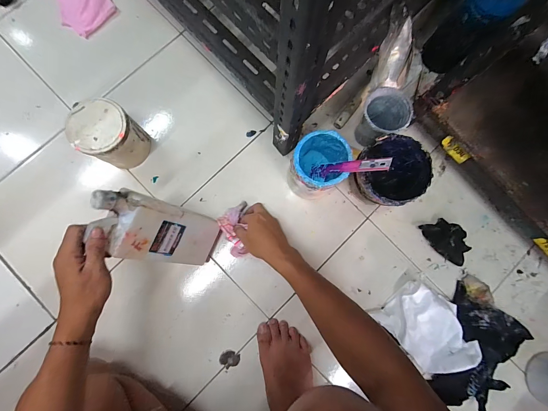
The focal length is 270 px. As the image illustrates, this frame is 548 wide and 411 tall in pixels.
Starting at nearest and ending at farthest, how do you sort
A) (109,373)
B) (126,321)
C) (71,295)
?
1. (71,295)
2. (109,373)
3. (126,321)

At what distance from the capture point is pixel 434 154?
624 millimetres

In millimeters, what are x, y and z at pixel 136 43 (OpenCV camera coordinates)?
(-321, -378, 631)

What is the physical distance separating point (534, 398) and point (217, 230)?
729mm

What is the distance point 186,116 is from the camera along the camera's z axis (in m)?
0.590

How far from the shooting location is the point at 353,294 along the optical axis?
0.571 m

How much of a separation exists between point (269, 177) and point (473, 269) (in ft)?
1.615

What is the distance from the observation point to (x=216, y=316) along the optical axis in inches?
21.98

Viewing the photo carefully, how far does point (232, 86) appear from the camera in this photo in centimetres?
59.6

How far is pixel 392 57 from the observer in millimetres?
512

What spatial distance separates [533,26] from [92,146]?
2.138 ft

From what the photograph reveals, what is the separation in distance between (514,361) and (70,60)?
3.821 ft

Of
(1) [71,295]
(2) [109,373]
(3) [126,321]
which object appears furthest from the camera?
(3) [126,321]

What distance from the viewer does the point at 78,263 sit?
1.135 feet

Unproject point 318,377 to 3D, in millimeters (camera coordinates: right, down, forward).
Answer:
(88, 341, 536)

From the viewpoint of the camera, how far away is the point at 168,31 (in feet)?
2.088

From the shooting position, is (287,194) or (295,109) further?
(287,194)

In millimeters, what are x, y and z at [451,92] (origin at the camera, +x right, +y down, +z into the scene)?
(304, -194, 464)

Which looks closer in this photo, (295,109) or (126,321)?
(295,109)

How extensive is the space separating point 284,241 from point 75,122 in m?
0.424

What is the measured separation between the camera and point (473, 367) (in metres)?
0.508

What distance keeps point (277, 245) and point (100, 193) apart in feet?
0.869
